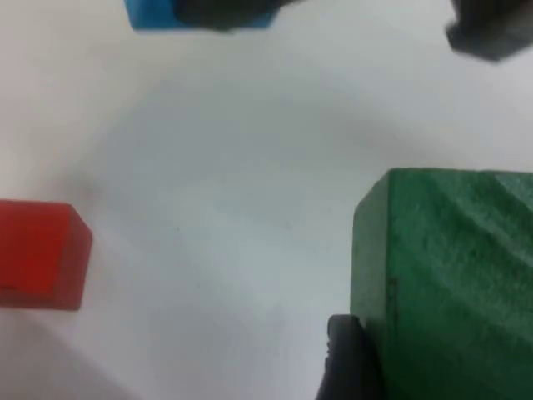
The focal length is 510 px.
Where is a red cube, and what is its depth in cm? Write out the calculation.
Location: (45, 237)
Opposite edges: (41, 307), (47, 202)
Span in pixels = √((47 - 41)² + (307 - 202)²) = 105 px
Actual span ≈ 5.9 cm
Distance = focal length · actual span / span in pixels = 510 · 5.9 / 105 = 28.7 cm
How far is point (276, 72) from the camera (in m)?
0.379
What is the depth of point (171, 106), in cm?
36.4
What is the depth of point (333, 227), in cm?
33.0
